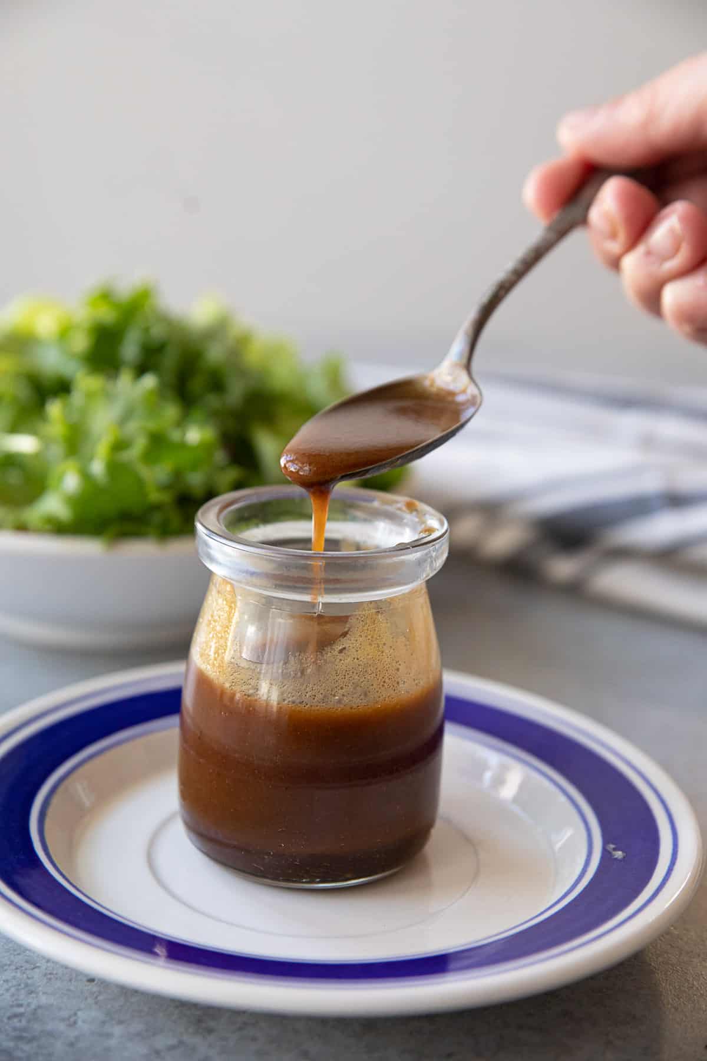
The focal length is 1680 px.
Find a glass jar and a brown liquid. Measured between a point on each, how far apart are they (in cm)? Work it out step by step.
Glass jar: at (313, 686), depth ≈ 34.1 cm
Brown liquid: at (309, 781), depth ≈ 34.2 cm
Gap across the image ≈ 1.9 cm
Depth gap = 34.2 - 34.1 = 0.1 cm
Straight-line distance = sqrt(gap across the image^2 + depth gap^2) = sqrt(1.9^2 + 0.1^2) = 1.9 cm
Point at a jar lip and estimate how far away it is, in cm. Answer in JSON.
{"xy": [288, 490], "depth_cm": 38.4}
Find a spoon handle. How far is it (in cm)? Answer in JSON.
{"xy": [535, 256], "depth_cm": 44.1}
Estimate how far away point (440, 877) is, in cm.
36.0
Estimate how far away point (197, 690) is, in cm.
35.6
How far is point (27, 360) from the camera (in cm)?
58.4
